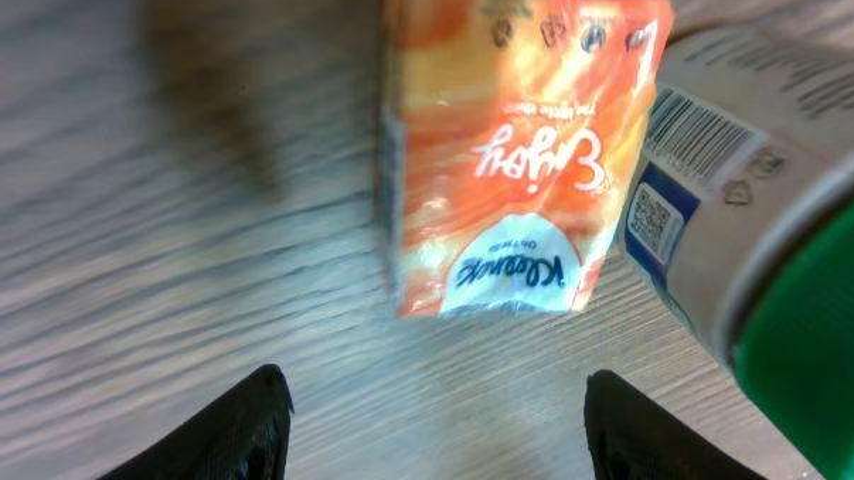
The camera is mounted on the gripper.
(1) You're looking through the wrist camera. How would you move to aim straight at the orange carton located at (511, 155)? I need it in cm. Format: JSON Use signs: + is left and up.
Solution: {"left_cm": -1.2, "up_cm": 4.6}
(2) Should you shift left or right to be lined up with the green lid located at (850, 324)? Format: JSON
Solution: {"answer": "right"}
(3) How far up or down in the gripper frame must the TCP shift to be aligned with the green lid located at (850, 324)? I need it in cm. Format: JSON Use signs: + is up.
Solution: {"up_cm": 3.1}
